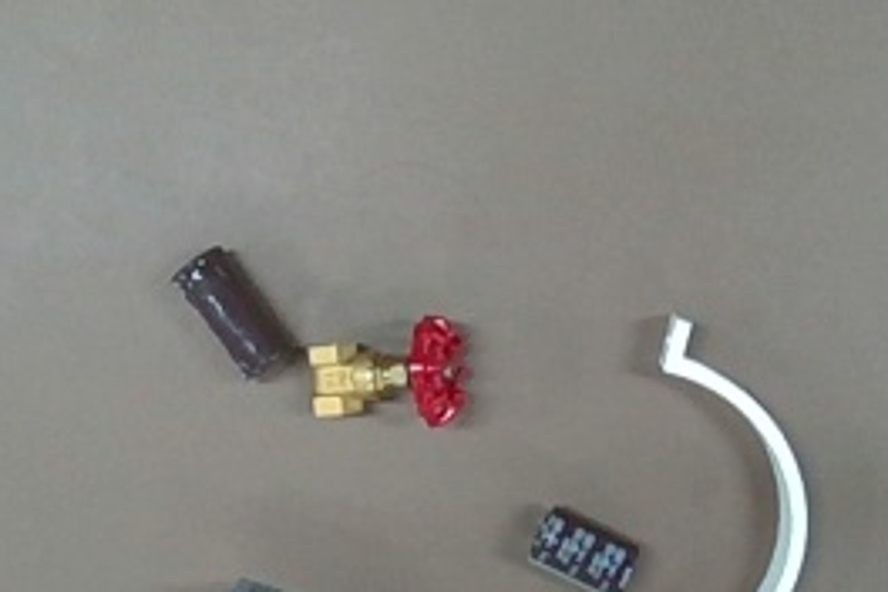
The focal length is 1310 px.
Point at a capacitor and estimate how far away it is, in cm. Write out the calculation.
Pixel: (233, 311)
Edges: (198, 257), (280, 372)
Apparent size = √((280 - 198)² + (372 - 257)²) = 141 px
Actual size ≈ 6.7 cm
Distance = focal length × actual size / apparent size = 1310 × 6.7 / 141 = 62.2 cm
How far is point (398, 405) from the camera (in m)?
0.643
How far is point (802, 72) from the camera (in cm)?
61.7
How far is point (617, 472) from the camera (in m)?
0.641
